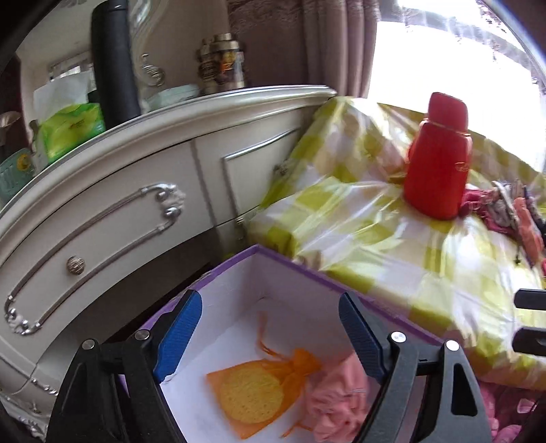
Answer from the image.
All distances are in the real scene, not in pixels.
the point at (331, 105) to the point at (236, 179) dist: 25.9 centimetres
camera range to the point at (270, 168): 36.0 centimetres
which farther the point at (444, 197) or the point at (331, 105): the point at (331, 105)
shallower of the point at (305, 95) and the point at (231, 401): the point at (231, 401)
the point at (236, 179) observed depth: 31.8 centimetres
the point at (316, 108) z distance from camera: 39.2 centimetres
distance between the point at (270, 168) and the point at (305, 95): 16.6 centimetres
